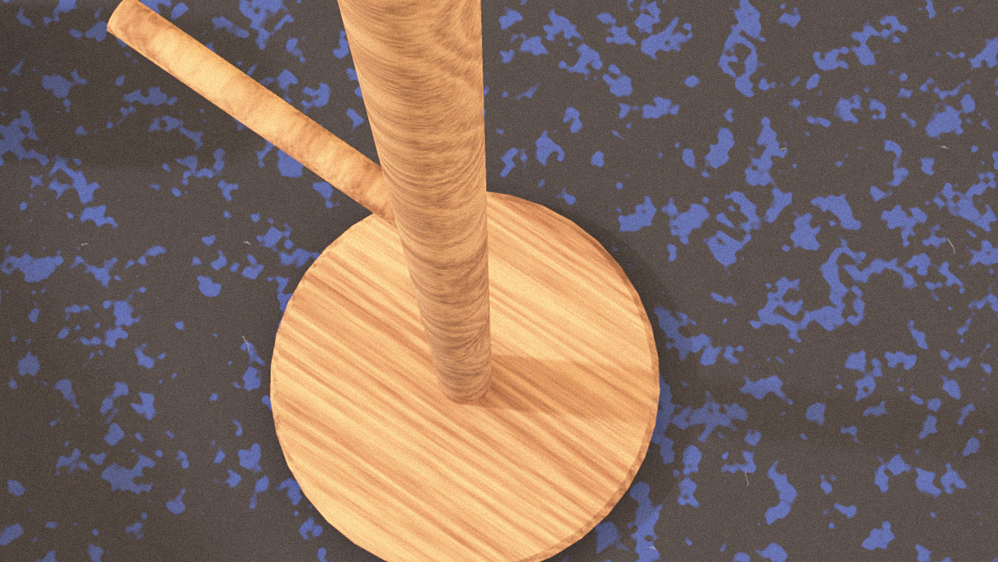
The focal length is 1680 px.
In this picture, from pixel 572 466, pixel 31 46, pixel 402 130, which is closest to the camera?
pixel 402 130

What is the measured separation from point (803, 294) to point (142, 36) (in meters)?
0.336

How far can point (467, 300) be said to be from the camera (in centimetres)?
42.4

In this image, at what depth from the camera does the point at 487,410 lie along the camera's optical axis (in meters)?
0.627

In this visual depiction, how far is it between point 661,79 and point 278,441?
0.206 m

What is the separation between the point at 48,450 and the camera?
2.092ft

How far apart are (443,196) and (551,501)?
0.322m

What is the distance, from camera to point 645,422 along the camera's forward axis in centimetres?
62.6

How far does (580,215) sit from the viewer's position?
2.150ft

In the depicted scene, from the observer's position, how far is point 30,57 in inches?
26.29

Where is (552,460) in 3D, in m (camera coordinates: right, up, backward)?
(0.020, -0.066, -0.623)

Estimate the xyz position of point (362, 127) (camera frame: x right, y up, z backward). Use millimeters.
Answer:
(-54, 60, -662)

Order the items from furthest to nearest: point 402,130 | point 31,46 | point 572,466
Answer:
1. point 31,46
2. point 572,466
3. point 402,130

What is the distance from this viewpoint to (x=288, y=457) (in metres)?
0.625

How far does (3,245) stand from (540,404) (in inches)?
8.57

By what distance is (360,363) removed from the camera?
2.067 ft

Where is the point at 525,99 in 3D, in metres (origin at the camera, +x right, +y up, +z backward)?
(0.010, 0.072, -0.664)

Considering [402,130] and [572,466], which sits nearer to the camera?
[402,130]

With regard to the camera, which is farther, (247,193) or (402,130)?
(247,193)

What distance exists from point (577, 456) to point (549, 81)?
15.0cm

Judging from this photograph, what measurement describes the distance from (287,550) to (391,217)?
0.274 metres

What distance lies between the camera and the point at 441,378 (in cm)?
57.6
